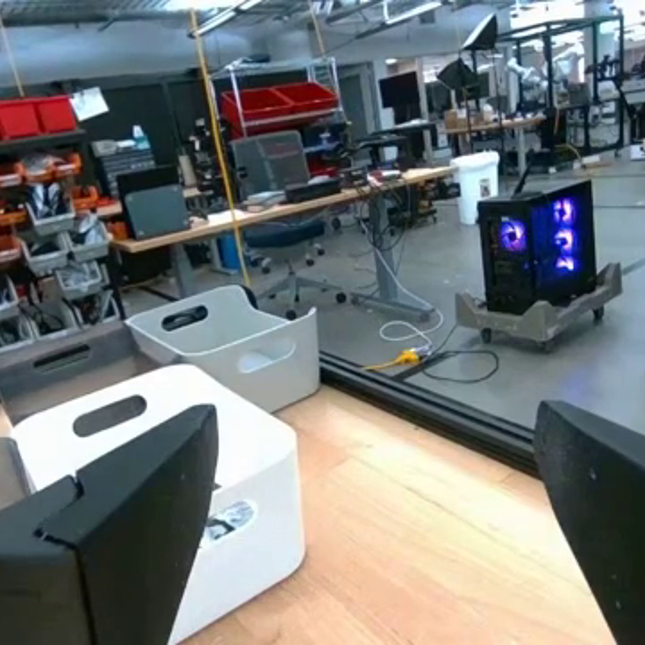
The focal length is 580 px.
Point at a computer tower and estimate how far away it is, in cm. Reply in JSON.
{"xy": [536, 224], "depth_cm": 246.2}
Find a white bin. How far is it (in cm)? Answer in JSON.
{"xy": [253, 348], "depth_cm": 51.7}
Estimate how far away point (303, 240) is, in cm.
320.0
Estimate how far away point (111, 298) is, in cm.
222.6
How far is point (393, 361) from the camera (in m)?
2.56
